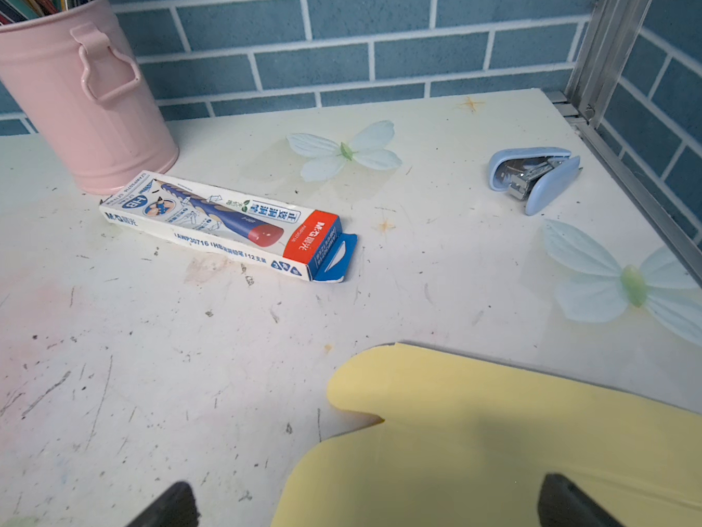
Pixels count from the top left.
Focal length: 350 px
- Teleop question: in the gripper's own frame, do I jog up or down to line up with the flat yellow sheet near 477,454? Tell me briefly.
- It's down.
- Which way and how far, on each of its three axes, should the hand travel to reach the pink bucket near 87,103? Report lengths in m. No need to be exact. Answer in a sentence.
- The fingertips need to go 0.20 metres to the left, 0.09 metres up and 0.23 metres forward.
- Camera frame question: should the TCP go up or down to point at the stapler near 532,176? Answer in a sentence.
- It has to go up to point at the stapler near 532,176.
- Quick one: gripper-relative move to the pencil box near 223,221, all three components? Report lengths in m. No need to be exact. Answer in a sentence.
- Move the gripper 0.10 metres to the left, 0.02 metres up and 0.19 metres forward.
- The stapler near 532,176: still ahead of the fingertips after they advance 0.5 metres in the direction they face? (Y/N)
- N
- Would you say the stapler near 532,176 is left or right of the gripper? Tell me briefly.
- My answer: right.
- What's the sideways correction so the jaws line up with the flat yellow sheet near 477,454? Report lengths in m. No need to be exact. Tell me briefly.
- Looks like 0.05 metres to the right.
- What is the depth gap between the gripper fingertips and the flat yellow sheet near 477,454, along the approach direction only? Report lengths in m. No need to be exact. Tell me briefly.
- About 0.05 metres, forward only.
